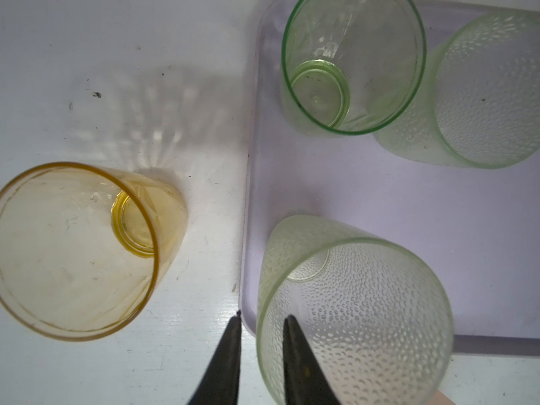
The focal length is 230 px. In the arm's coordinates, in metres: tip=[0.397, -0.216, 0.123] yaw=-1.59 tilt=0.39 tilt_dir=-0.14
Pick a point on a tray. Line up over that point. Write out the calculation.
Tray: pixel (495, 226)
Spot straight below the gripper: (259, 329)
Gap right in the image ~ 0.219 m
Gap up in the image ~ 0.018 m
Image right, in the arm's axes = (cos(yaw), sin(yaw)) = (cos(-1.59), sin(-1.59)) = (-0.019, -1.000)
Image up, in the arm's axes = (-sin(yaw), cos(yaw)) = (1.000, -0.019)
Move = gap right * image right + gap up * image up = 0.219 * (-0.019, -1.000) + 0.018 * (1.000, -0.019) = (0.014, -0.219) m
Goal = tip + move = (0.397, -0.216) + (0.014, -0.219) = (0.411, -0.435) m
Length of the move = sqrt(0.014**2 + (-0.219)**2) = 0.219 m
Lined up before the move (within 0.02 m)? 0.219 >= 0.02, so no
